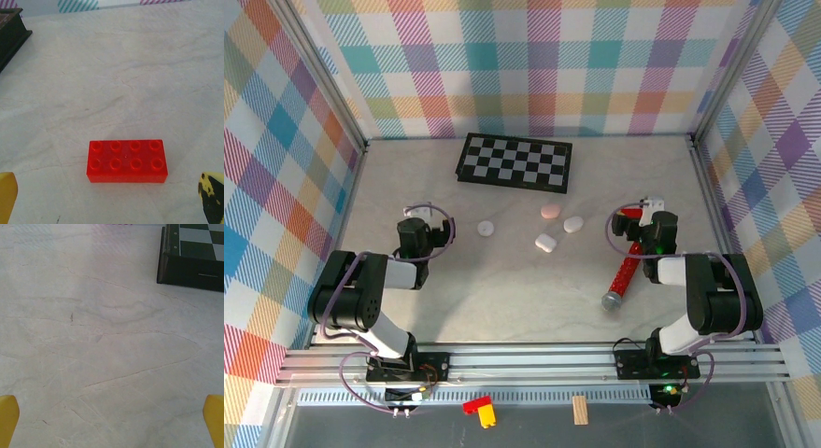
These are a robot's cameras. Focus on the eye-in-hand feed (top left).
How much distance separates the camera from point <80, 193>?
It's 0.155 m away.

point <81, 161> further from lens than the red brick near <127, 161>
yes

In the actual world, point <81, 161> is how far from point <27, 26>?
~0.316 m

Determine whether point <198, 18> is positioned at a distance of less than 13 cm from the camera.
no

